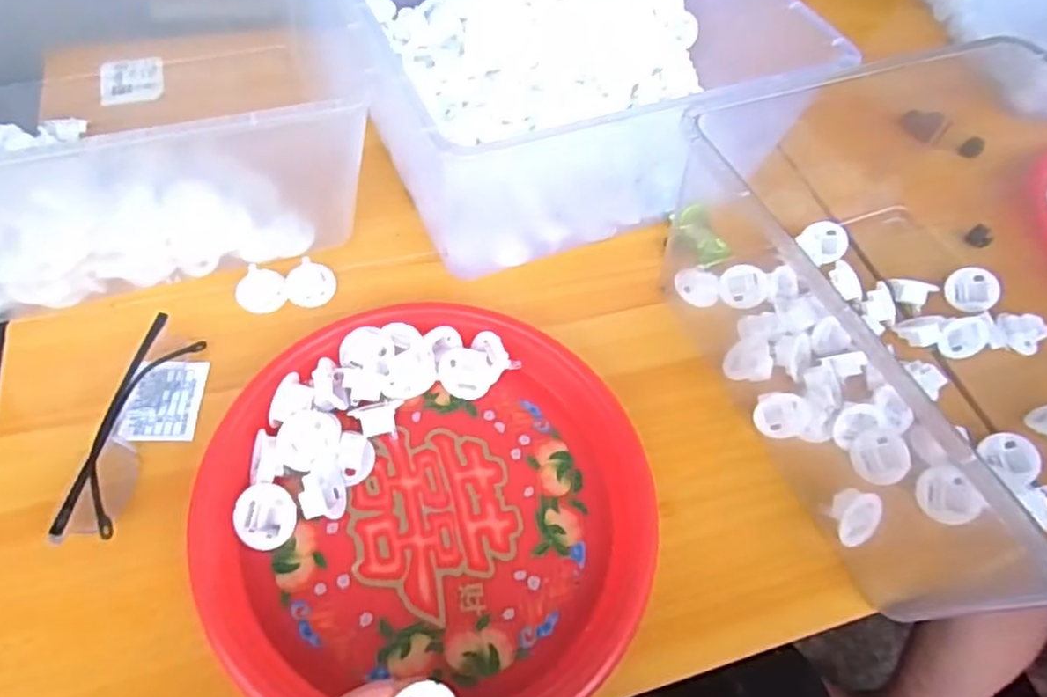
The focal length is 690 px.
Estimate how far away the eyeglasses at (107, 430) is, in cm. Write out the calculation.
Edges: (167, 314), (55, 539)
Physical span ≈ 14.1 cm
Span in the image = sqrt((167 - 55)^2 + (539 - 314)^2) = 251 px
Depth = focal length * physical span / span in the image = 690 * 14.1 / 251 = 38.8 cm
